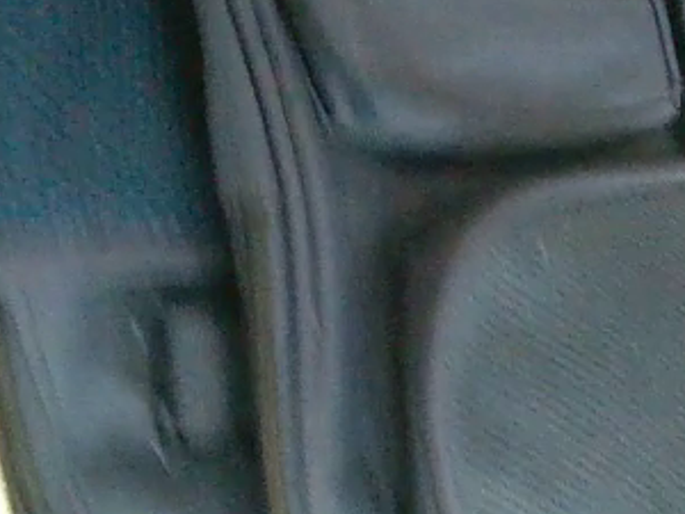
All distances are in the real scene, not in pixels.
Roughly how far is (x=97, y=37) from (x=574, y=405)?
0.131 m

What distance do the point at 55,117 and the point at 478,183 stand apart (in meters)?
0.096

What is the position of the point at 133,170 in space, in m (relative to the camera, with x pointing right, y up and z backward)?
(-0.042, 0.017, -0.181)

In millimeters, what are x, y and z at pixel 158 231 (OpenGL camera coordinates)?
(-37, 5, -182)

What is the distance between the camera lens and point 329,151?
19.0cm

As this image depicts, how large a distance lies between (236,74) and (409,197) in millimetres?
51

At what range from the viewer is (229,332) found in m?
0.183

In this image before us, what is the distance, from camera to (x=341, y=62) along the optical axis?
7.40 inches

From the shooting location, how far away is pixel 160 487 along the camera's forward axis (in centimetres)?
18.7

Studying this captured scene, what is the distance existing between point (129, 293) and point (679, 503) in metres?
0.143

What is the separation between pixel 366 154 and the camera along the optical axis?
0.197 m

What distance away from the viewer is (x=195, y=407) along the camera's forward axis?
17.9cm

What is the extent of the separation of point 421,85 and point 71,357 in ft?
0.310

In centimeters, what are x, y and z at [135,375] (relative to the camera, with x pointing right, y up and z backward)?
(-4.1, -2.4, -17.9)

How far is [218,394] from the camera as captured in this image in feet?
0.589

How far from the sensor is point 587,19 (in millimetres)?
230

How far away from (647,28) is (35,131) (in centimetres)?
16.2

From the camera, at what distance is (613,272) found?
0.215 m
